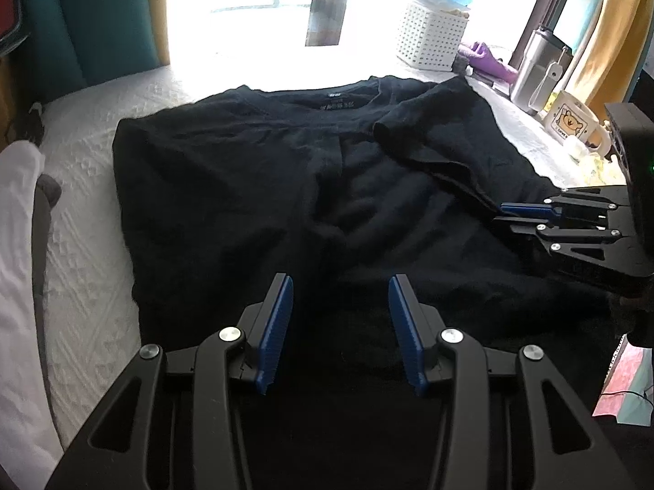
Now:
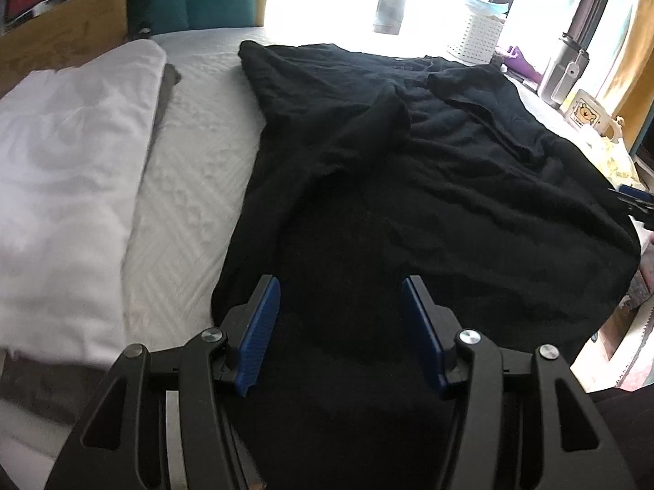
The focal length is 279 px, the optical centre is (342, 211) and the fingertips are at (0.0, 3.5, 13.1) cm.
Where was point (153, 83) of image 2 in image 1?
[25, 232]
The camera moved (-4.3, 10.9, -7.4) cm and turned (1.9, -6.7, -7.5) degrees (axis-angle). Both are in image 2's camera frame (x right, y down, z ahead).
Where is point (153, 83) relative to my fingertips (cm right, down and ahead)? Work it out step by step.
In image 1: (25, 232)
Lens distortion: too large to triangulate
Depth by eye ≈ 20.0 cm
Right of the camera ≈ -18.0 cm
Down from the camera ≈ -12.2 cm
Offset = (right, down, depth) - fingertips = (-18.0, -12.2, 20.0) - (0.0, 3.5, 13.1) = (-18.0, -15.7, 6.9) cm
Between the fingers? no
